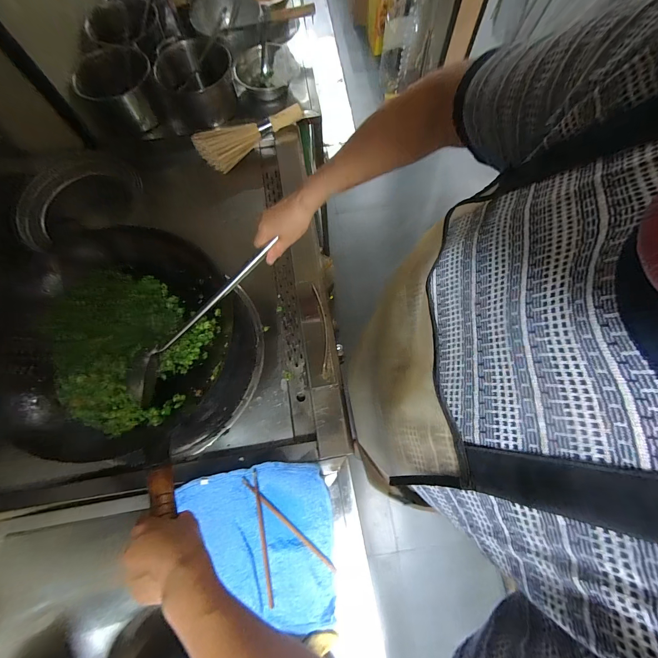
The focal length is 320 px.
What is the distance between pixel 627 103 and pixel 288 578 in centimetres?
71.0

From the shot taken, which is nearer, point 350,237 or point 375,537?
point 375,537

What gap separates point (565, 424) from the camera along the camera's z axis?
16.2 centimetres

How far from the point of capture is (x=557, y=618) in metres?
0.16

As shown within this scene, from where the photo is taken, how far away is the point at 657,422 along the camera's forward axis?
0.13 meters

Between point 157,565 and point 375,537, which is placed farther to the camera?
point 375,537

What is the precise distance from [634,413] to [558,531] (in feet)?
0.23

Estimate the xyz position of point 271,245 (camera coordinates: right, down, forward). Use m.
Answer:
(-0.098, -0.142, 0.538)

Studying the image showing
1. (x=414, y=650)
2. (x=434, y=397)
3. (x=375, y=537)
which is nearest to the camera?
(x=434, y=397)

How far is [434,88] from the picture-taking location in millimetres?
368

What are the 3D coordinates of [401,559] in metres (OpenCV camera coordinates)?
(0.280, 0.889, 1.223)

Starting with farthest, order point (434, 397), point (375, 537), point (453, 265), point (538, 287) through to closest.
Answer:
1. point (375, 537)
2. point (453, 265)
3. point (434, 397)
4. point (538, 287)

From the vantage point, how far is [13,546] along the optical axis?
1.915 feet

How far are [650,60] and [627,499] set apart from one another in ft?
0.75

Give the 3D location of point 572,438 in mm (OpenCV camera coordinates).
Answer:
(122, 55, 159)

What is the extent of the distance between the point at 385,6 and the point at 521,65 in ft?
7.10

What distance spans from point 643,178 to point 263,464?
0.62 meters

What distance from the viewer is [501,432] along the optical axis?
0.19m

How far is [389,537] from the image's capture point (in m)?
1.27

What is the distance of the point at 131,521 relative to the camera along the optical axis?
584 millimetres

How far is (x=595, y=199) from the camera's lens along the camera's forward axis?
0.18 m

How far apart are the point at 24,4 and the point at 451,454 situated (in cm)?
147.1

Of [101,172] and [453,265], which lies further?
[101,172]
